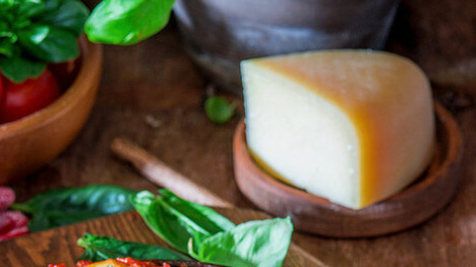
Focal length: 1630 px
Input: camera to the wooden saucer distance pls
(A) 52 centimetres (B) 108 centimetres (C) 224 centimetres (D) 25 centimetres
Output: B
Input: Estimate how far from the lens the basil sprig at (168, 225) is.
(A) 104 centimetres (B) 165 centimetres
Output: A
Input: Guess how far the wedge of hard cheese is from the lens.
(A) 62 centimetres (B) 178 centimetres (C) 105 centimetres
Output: C
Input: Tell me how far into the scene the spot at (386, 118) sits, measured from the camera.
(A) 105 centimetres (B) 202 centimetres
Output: A
